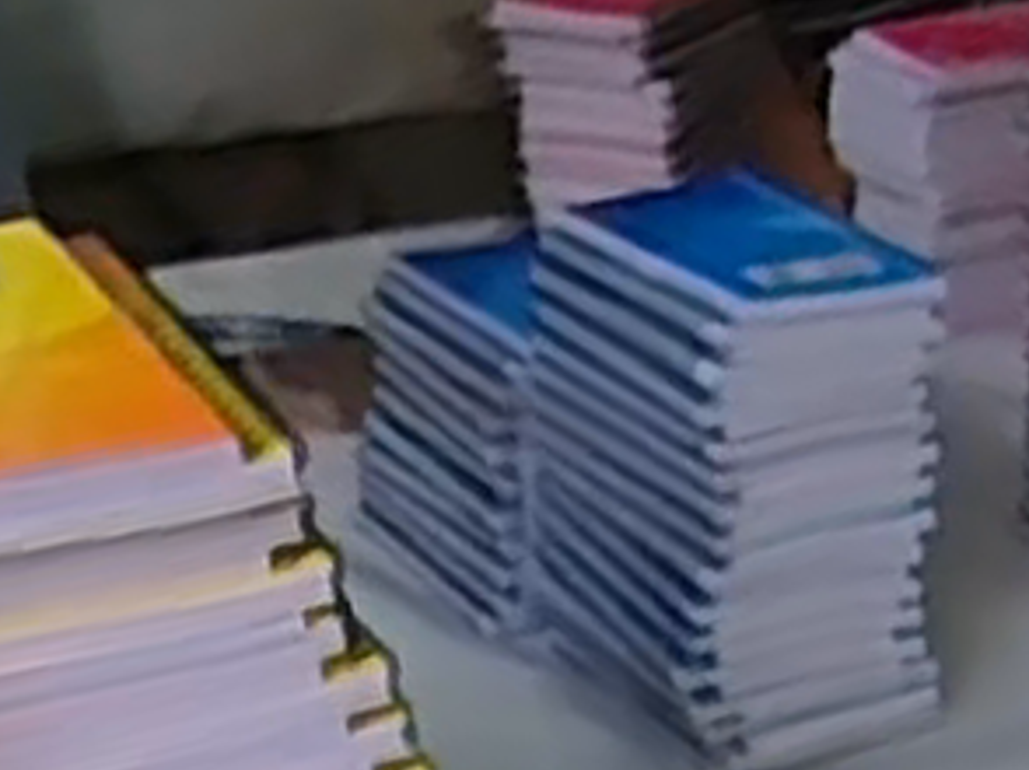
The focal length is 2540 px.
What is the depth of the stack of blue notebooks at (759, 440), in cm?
91.0
